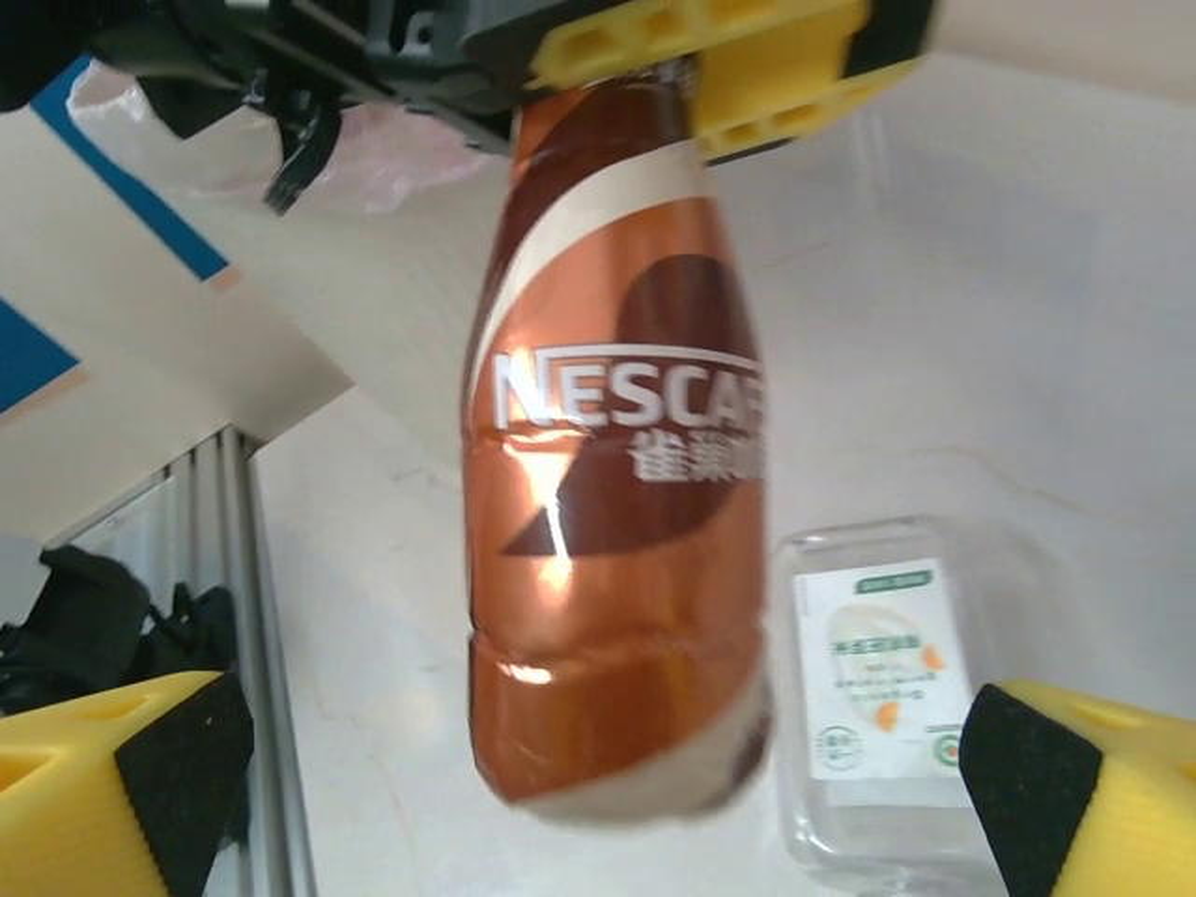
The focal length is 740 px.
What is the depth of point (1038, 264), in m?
0.443
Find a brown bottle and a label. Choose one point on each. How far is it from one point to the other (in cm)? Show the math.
Brown bottle: pixel (612, 410), depth: about 11.1 cm
Label: pixel (882, 658), depth: about 28.6 cm
Offset across the image: about 14.1 cm
Depth offset = 28.6 - 11.1 = 17.5 cm
Total distance = sqrt(offset across the image^2 + depth offset^2) = sqrt(14.1^2 + 17.5^2) = 22.5 cm
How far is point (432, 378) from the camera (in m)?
0.441
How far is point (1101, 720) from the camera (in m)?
0.079
